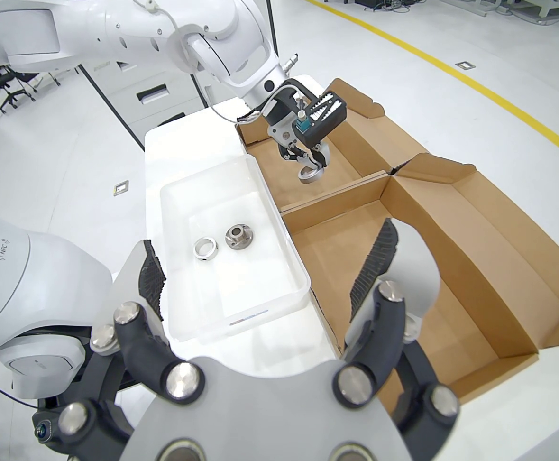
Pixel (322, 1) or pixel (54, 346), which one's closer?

pixel (54, 346)

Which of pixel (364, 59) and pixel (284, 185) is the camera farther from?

pixel (364, 59)

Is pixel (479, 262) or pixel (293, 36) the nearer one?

pixel (479, 262)

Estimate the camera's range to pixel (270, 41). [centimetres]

about 31.3 centimetres

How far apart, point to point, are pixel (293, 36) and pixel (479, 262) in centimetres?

about 335.6 centimetres

